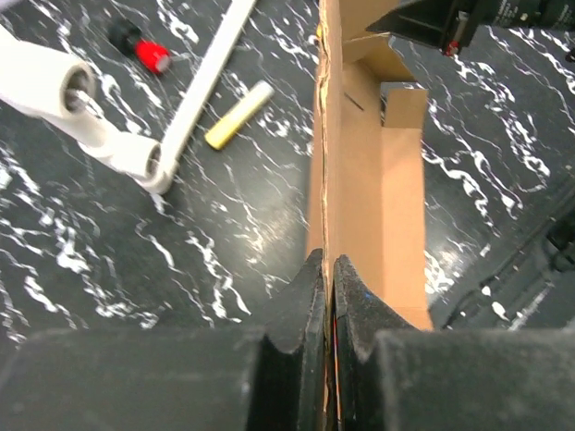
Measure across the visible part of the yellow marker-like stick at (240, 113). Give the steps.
True size ≈ 11.9 cm
Edges: (210, 144), (270, 85)
Size in the image = √((270 - 210)² + (144 - 85)²) = 84 px
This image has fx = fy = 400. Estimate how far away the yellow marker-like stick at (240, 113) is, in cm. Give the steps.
Distance = focal length × true size / size in the image = 400 × 11.9 / 84 = 56.7 cm
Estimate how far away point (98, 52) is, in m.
0.554
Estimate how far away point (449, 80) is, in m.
0.611
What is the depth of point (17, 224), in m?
0.497
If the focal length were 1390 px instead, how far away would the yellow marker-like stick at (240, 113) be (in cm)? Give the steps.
Distance = focal length × true size / size in the image = 1390 × 11.9 / 84 = 196.9 cm
